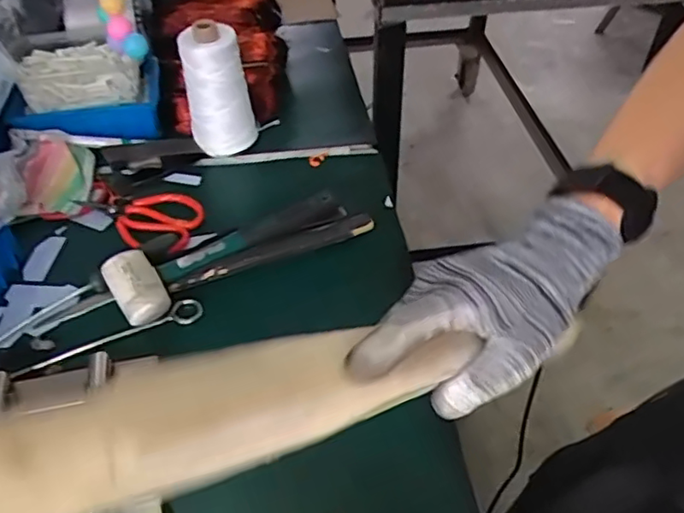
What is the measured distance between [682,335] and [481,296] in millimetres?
1408

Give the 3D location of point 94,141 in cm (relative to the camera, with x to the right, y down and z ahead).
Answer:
(-32.0, -14.9, 77.8)

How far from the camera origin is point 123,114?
0.802 m

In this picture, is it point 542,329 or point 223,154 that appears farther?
point 223,154

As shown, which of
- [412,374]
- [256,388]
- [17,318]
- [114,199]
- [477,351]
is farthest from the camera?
[114,199]

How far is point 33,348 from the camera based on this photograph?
60.4 cm

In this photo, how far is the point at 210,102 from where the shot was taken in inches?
29.35

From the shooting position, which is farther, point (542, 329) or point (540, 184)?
point (540, 184)

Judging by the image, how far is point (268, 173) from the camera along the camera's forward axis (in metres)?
0.791

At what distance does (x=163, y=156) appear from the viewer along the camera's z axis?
0.761m

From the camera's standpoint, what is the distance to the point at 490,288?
315 millimetres

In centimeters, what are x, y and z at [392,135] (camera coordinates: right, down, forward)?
(9.9, -23.4, 117.3)

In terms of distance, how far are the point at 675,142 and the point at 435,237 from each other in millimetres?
1355

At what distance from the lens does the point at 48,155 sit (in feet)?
2.381

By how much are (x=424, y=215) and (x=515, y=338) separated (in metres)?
1.403

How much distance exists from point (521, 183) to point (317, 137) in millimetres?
1072

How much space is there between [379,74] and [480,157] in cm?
84.5

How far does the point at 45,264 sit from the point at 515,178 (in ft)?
4.708

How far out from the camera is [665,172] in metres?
0.358

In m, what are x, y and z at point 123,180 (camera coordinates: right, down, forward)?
(-0.281, -0.097, 0.776)

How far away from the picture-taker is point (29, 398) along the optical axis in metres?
0.547

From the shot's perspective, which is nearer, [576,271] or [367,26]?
[576,271]

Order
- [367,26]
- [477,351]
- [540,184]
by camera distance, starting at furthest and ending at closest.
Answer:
[367,26], [540,184], [477,351]
